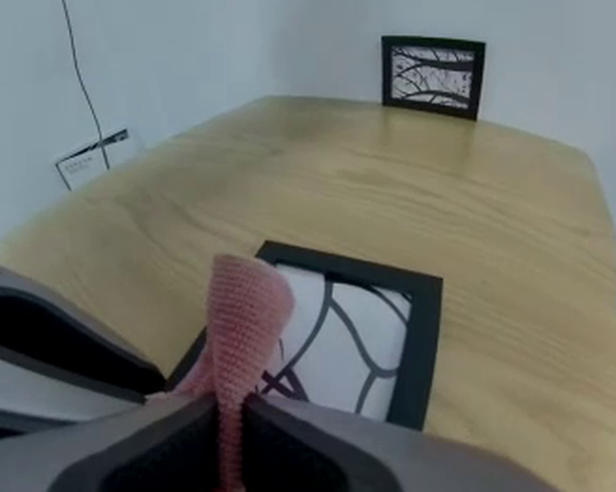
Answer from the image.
the pink cloth at pixel (x=243, y=318) further than 6.7 cm from cam
Answer: yes
What is the depth value of point (x=21, y=40)? Answer in centimeters.
Answer: 45.4 cm
Can you measure point (x=100, y=147) to the pink cloth at pixel (x=243, y=318)? Answer in centimeters.
Answer: 97.1 cm
